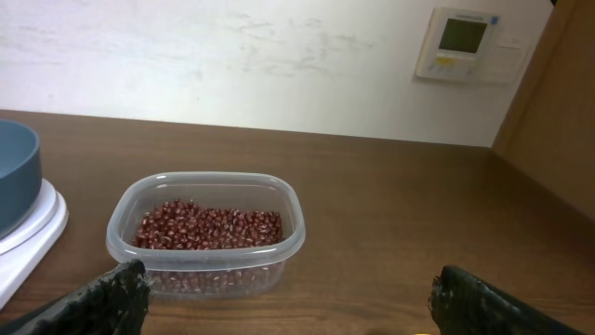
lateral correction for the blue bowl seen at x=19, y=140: left
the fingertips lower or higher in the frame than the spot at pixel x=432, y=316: higher
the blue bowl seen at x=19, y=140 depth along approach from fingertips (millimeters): 208
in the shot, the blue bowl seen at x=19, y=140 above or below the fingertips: above
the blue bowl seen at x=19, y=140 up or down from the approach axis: down
